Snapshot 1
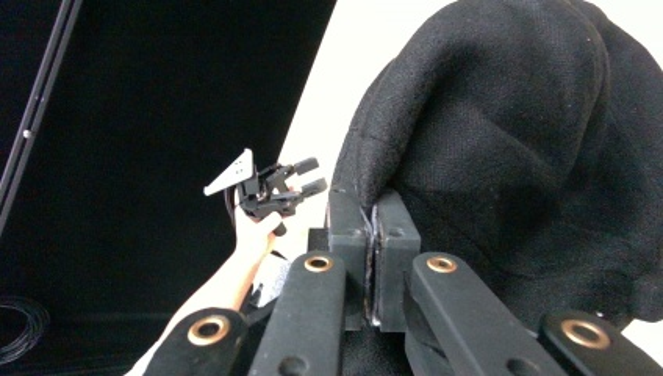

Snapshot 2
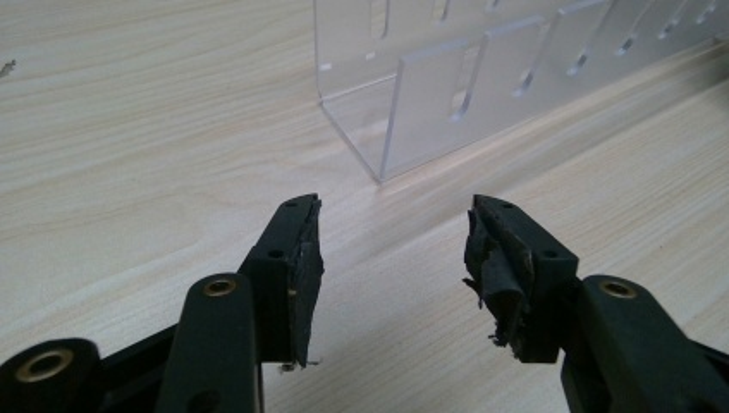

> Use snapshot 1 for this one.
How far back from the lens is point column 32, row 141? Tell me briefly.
Depth: 98.1 cm.
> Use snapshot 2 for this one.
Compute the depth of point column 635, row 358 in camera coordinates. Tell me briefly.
Depth: 5.2 cm.
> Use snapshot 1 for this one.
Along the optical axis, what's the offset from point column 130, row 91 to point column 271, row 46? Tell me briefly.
Approximately 20.7 cm.
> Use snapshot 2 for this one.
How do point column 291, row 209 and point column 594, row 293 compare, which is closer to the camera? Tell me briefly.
Point column 594, row 293 is closer to the camera.
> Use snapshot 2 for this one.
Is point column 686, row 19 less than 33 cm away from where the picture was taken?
yes
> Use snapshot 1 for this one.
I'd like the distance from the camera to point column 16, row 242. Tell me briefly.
Maybe 109.3 cm.
